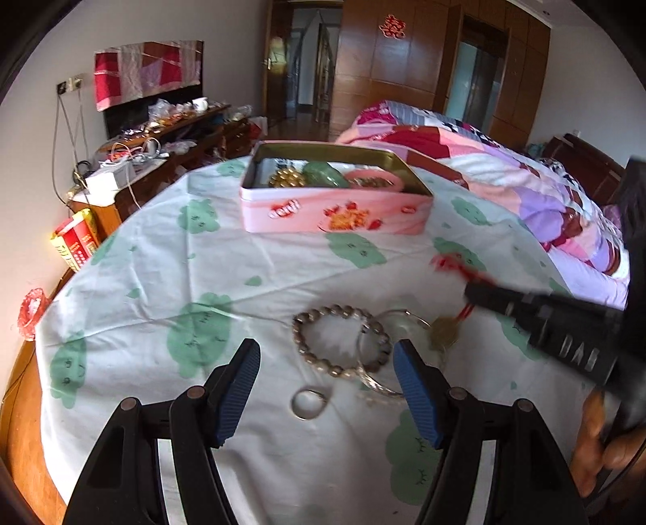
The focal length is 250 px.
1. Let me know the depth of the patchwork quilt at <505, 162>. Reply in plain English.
0.59 m, roughly.
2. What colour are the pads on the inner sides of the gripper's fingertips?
blue
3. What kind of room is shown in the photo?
a bedroom
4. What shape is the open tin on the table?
rectangular
